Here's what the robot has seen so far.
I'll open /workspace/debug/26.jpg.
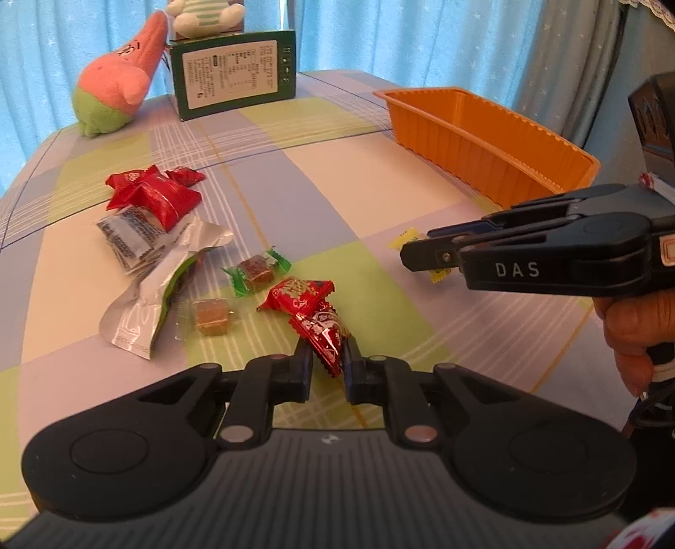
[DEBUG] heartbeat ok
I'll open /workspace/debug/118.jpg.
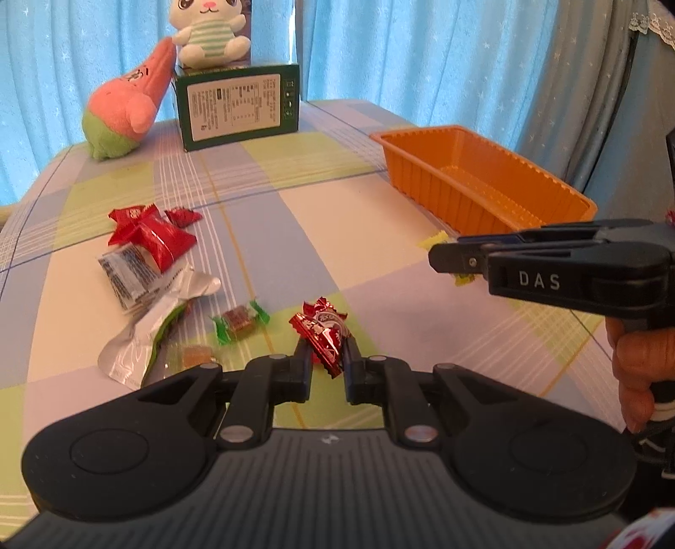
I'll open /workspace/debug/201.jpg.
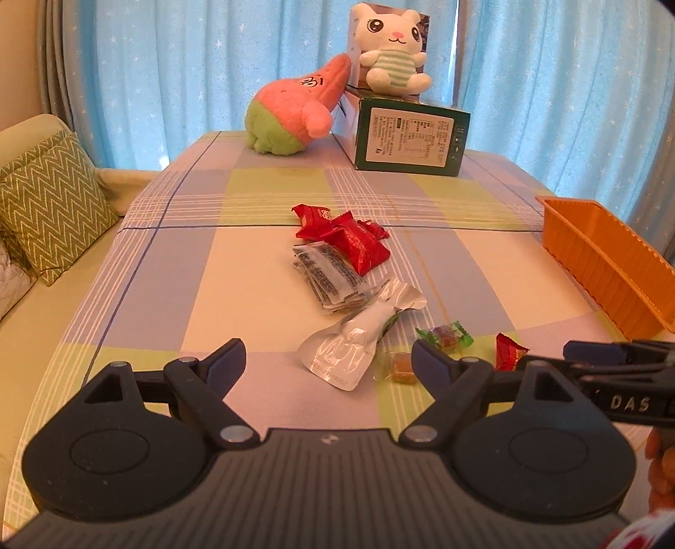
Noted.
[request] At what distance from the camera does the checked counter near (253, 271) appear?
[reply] Roughly 294 mm
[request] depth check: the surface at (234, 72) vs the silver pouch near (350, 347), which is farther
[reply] The surface at (234, 72)
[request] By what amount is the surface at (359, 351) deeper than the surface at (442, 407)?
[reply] Roughly 139 mm
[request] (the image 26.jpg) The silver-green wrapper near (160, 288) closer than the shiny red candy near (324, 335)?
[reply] No
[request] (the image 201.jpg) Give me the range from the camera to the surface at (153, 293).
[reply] Roughly 257 mm
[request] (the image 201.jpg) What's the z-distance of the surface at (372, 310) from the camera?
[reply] Roughly 236 mm
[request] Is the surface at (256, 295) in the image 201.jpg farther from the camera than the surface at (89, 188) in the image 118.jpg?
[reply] No
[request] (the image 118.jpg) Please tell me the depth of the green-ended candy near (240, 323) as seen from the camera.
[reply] Roughly 215 mm
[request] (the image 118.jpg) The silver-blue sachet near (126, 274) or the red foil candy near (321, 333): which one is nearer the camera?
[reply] The red foil candy
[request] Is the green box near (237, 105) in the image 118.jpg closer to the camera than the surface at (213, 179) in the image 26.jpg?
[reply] No
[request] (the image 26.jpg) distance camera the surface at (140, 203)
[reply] Roughly 243 mm
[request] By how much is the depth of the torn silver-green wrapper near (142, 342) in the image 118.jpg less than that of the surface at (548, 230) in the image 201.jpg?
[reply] 173 mm
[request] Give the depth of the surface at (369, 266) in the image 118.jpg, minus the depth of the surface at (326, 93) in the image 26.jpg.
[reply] -232 mm
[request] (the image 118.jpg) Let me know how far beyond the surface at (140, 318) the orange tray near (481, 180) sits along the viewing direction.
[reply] Roughly 244 mm
